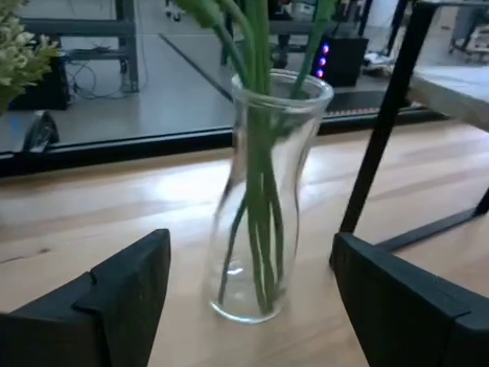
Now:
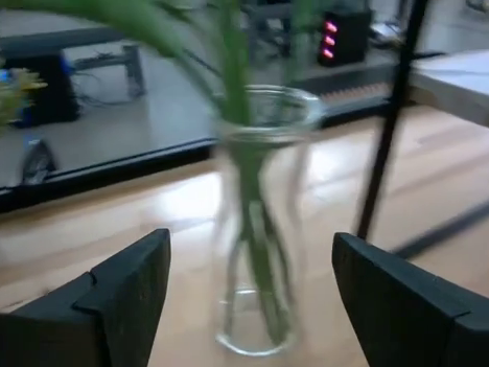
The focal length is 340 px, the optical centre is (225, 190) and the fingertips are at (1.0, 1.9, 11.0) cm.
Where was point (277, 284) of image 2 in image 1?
[272, 260]
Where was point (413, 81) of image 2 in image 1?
[412, 82]
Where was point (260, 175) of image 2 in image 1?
[271, 146]
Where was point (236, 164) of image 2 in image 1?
[249, 131]
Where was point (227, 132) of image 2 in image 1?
[247, 97]
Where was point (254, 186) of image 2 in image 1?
[263, 155]
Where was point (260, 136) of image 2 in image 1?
[278, 105]
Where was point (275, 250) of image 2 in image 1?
[273, 227]
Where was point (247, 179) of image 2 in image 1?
[257, 147]
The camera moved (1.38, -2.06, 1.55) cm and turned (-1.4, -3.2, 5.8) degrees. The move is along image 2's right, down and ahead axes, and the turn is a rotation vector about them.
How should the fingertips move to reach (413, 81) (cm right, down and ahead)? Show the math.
Match in image 1: (412, 82)
Lens distortion: small
With the camera's turn undone = (412, 82) rotated by (1.4, 3.2, -5.8) degrees = (426, 49)
Parallax in y = 49 - 81 = -32 px
Pixels from centre = 49 - 190 = -141 px
Depth = (focal length * move down - pixels from centre * move ahead) / parallax = (340 * (-2.06) - (-141) * 1.55) / (-32) = (-700.4 - (-218.55)) / (-32) = -481.85 / (-32) = 15.1 cm
Right of the camera = (x - centre x) * depth / focal length = (413 - 225) * 15.1 / 340 = 8.3 cm
Down from the camera = (y - centre y) * depth / focal length = (81 - 190) * 15.1 / 340 = -4.8 cm
From the fingertips = (right, down, depth) - fingertips = (8.3, -4.8, 15.1) - (1.0, 1.9, 11.0) = (7.3, -6.7, 4.1) cm
Would closing now pinch that exact spot? no
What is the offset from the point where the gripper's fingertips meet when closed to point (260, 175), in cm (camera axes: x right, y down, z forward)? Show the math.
Match in image 1: (271, 146)
Lens distortion: small
With the camera's turn undone = (271, 146) rotated by (1.4, 3.2, -5.8) degrees = (285, 132)
Parallax in y = 132 - 175 = -43 px
Pixels from centre = 132 - 190 = -58 px
Depth = (focal length * move down - pixels from centre * move ahead) / parallax = (340 * (-2.06) - (-58) * 1.55) / (-43) = (-700.4 - (-89.9)) / (-43) = -610.5 / (-43) = 14.2 cm
Right of the camera = (x - centre x) * depth / focal length = (260 - 225) * 14.2 / 340 = 1.5 cm
Down from the camera = (y - centre y) * depth / focal length = (175 - 190) * 14.2 / 340 = -0.6 cm
From the fingertips = (right, down, depth) - fingertips = (1.5, -0.6, 14.2) - (1.0, 1.9, 11.0) = (0.5, -2.5, 3.2) cm
Would closing now pinch that exact spot? no
